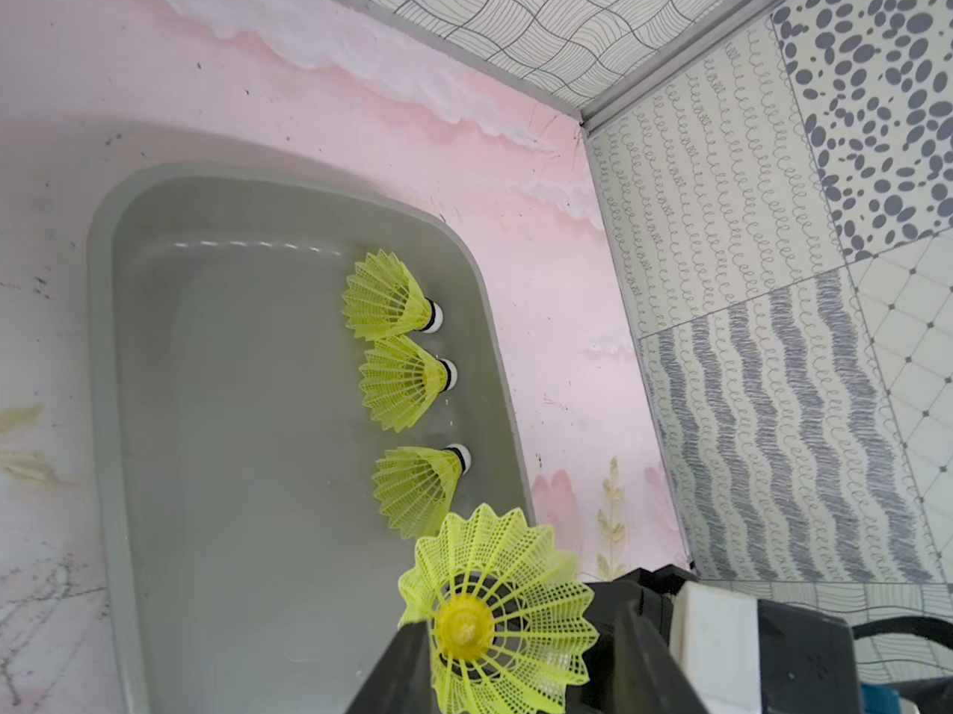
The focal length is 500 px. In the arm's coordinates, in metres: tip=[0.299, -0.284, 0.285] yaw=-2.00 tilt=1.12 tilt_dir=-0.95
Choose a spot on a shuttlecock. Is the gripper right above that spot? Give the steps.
Shuttlecock: at (502, 600)
Spot straight below the gripper: (166, 627)
Error right in the image ≈ 0.055 m
Error up in the image ≈ 0.010 m
Image right, in the arm's axes = (cos(yaw), sin(yaw)) = (cos(-2.00), sin(-2.00)) = (-0.416, -0.909)
Image up, in the arm's axes = (-sin(yaw), cos(yaw)) = (0.909, -0.416)
Move = error right × image right + error up × image up = 0.055 × (-0.416, -0.909) + 0.010 × (0.909, -0.416) = (-0.014, -0.054) m
Target = tip + move = (0.299, -0.284) + (-0.014, -0.054) = (0.285, -0.338) m
Length of the move = √((-0.014)² + (-0.054)²) = 0.056 m
Lined up (within 0.02 m)? 0.056 ≥ 0.02, so no
